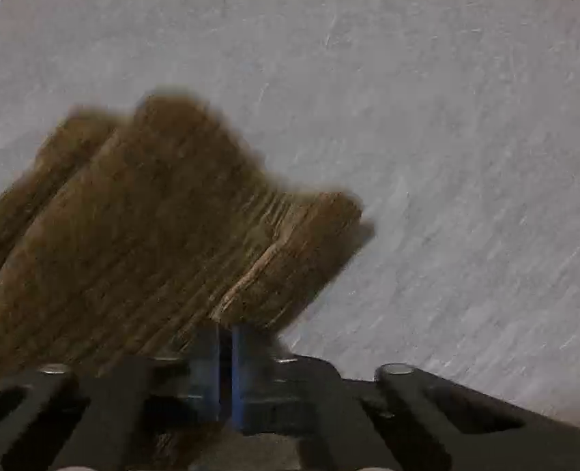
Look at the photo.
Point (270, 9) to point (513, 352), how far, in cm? approx 34.8 cm
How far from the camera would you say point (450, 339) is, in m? Approximately 0.178 m.
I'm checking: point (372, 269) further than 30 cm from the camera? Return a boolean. False
